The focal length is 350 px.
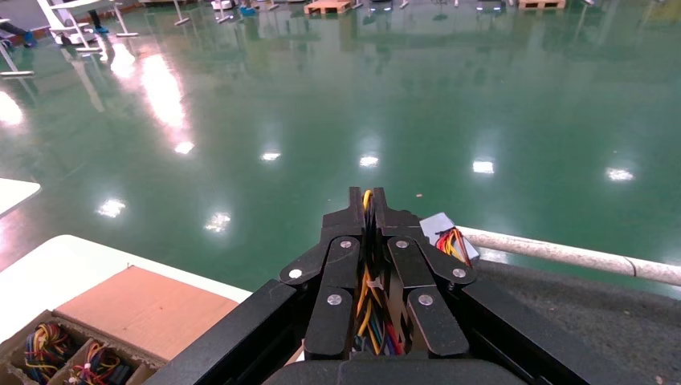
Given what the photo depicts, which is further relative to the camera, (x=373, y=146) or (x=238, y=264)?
(x=373, y=146)

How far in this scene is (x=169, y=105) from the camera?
3.31m

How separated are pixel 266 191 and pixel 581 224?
1748mm

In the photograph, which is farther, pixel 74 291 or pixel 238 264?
pixel 238 264

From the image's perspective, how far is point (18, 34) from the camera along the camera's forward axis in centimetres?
543.9

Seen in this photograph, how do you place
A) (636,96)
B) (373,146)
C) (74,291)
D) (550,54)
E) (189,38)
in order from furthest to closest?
1. (189,38)
2. (550,54)
3. (636,96)
4. (373,146)
5. (74,291)

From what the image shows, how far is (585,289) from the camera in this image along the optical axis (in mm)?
542

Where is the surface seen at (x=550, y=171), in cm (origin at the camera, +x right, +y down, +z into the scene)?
(129.2, -15.7, 217.2)

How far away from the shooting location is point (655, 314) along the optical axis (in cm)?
50.6

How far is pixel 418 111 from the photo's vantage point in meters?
2.93

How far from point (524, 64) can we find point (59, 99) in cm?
491.0

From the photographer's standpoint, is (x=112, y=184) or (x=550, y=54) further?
(x=550, y=54)

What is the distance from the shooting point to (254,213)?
197.3 cm

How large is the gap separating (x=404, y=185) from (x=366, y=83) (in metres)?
1.79

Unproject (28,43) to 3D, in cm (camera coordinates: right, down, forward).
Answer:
(-498.3, -241.7, 549.6)

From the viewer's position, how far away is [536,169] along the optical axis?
86.16 inches

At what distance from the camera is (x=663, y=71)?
342.4 cm

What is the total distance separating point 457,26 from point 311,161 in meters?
4.21

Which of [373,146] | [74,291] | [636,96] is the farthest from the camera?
[636,96]

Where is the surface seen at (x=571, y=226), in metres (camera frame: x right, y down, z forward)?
(1.168, 0.156, 1.780)

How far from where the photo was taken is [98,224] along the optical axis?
6.460ft

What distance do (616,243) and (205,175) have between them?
2.35 metres

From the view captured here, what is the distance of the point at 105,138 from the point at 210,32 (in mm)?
3712
